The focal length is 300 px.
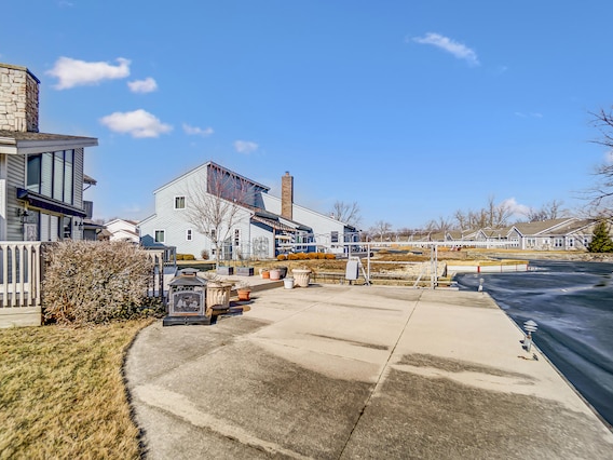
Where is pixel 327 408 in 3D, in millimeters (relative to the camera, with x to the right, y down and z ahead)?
(230, 1989, 3381)

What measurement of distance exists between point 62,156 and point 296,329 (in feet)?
44.0

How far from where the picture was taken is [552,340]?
7.78 m

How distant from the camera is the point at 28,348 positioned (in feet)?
15.5

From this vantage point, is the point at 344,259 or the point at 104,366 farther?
the point at 344,259

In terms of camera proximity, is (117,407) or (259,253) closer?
(117,407)

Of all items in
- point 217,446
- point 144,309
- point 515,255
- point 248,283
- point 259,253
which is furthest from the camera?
point 515,255

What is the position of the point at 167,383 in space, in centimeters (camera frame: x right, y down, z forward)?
(-175, 194, 379)

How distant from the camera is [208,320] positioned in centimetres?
648

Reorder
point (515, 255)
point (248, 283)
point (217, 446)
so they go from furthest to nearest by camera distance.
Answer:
point (515, 255)
point (248, 283)
point (217, 446)

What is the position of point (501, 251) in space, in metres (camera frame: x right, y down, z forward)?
(35.95, 3.92, 56.82)

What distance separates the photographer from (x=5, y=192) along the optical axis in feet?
28.0

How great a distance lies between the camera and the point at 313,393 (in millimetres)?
3704

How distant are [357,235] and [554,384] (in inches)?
1617

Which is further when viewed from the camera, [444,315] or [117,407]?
[444,315]

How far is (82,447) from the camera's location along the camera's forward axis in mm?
2574

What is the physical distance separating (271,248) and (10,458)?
2410 centimetres

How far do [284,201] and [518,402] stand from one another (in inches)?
1272

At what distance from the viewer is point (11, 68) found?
35.0 ft

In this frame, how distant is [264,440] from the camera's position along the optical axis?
2805mm

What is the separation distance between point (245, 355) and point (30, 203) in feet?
31.7

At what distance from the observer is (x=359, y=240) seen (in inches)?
1812

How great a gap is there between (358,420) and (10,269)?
10.8 m
